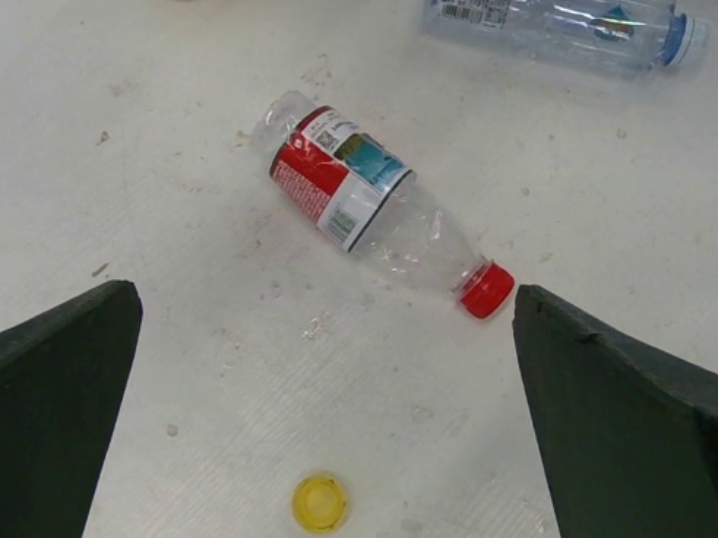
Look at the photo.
If you were aiming the camera, would you swing it left or right to put the red cap near [489, 288] dead centre?
Options: right | left
-> right
In a left-right flipped copy of this image, is the plain bluish bottle near [606, 25] to the left or right of the gripper?
Options: right | left
-> left
If y counts upward from the bottom of the image, does min(y of the red cap near [489, 288], y of the yellow cap near [316, 494]) equal the y of the red cap near [489, 288]?
Options: yes | no
-> no
Asked to hand over the right-hand one of the two as seen in the picture, which would you give, the plain bluish bottle near [606, 25] or the red cap near [489, 288]?
Options: the red cap | the plain bluish bottle
-> the plain bluish bottle
In pixel coordinates with the origin at the top-left and y increasing downward, which has the smaller y value: the yellow cap near [316, 494] or the plain bluish bottle near [606, 25]?
Options: the plain bluish bottle | the yellow cap
-> the plain bluish bottle
